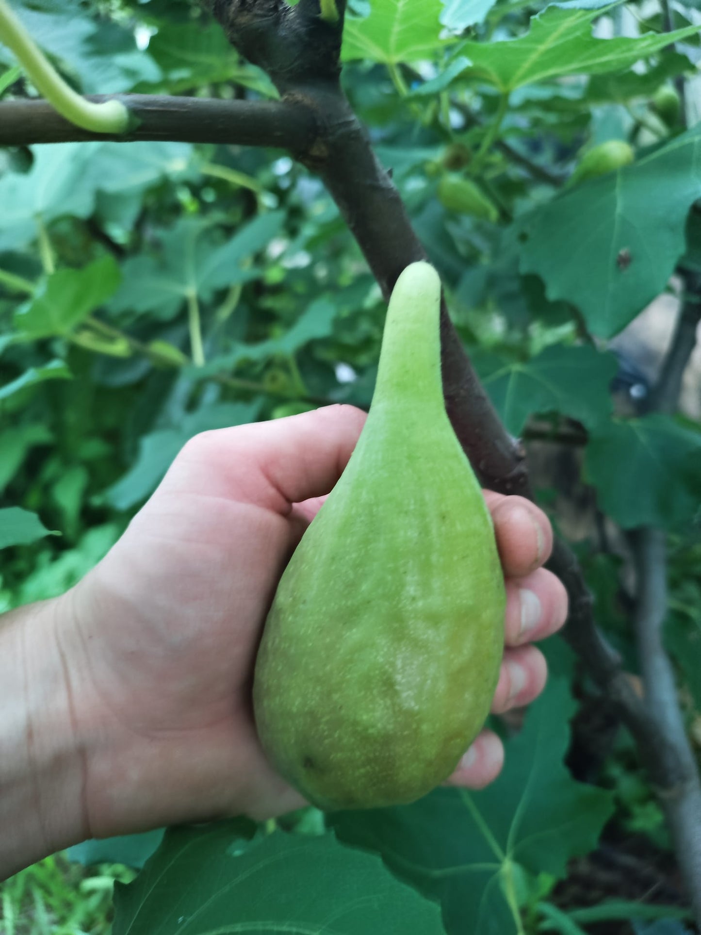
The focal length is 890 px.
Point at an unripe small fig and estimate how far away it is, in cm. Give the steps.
Position in the image: (603, 160)
Edge pixels: (570, 179), (631, 147)
Apparent span = √((631 - 570)² + (179 - 147)²) = 69 px
True span ≈ 2.6 cm
Distance = focal length · true span / apparent span = 890 · 2.6 / 69 = 33.5 cm
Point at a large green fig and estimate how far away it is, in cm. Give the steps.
Position in the image: (388, 596)
Edge pixels: (354, 805), (436, 274)
Apparent span = √((436 - 354)² + (805 - 274)²) = 537 px
True span ≈ 14.1 cm
Distance = focal length · true span / apparent span = 890 · 14.1 / 537 = 23.4 cm
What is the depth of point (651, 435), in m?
0.390
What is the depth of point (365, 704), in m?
0.229
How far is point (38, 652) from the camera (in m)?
0.289
